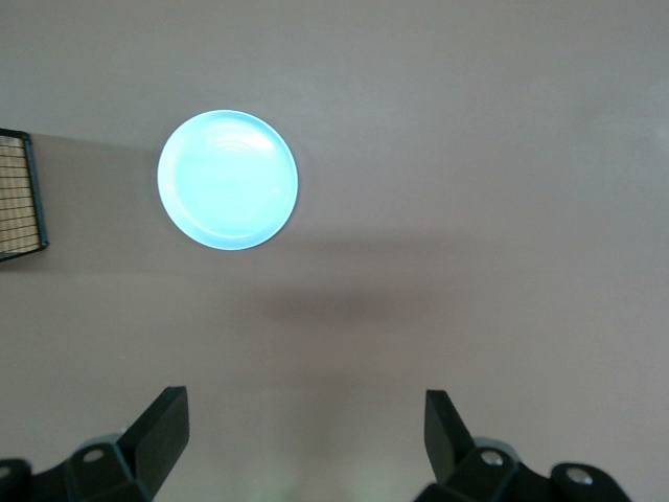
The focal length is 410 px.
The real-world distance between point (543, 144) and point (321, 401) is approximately 50.1 cm.
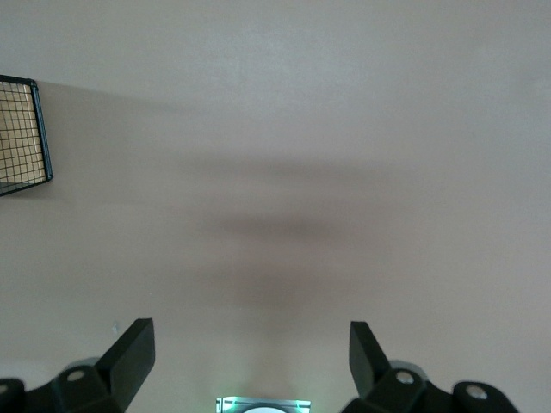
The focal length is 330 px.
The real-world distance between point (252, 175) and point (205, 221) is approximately 11.5 cm.
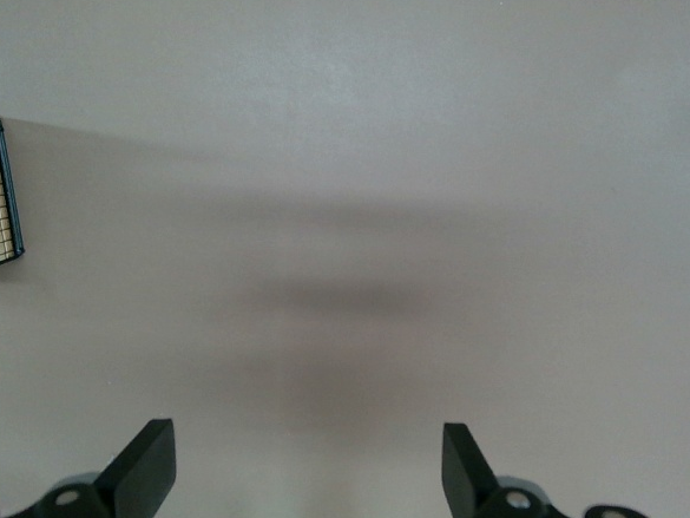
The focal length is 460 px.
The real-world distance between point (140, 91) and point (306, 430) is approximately 45.5 cm.
